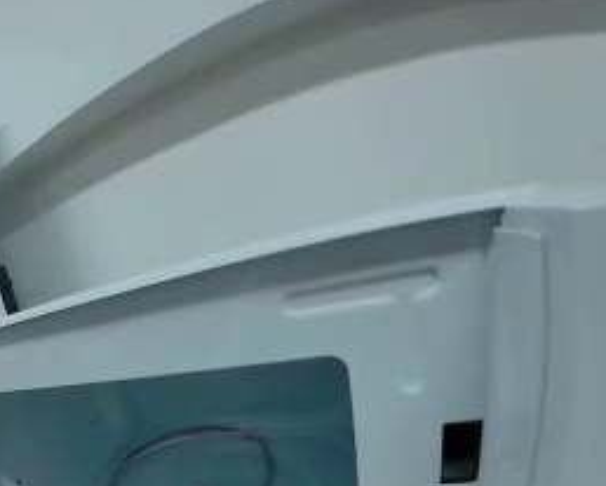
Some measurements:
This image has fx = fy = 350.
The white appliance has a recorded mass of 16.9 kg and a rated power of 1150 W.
Estimate how far from the lens the spot at (250, 38) is. Tell me briefly. Roughly 84.4 centimeters.
What's the depth to the spot at (431, 421)? Tell me briefly. The spot at (431, 421) sits about 10.3 centimeters away.
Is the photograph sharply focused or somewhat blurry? The photograph is somewhat blurry.
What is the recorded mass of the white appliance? The recorded mass of the white appliance is 16.9 kg.
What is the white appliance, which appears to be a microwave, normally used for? A microwave is normally used for heating or cooking food.
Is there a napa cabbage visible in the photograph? No, there is no napa cabbage visible in the photograph.
distance from camera to the spot at (198, 219)? Tell me briefly. 95.1 centimeters, roughly.
Range to the point at (200, 466)? Tell me briefly. The depth is 32.0 centimeters.
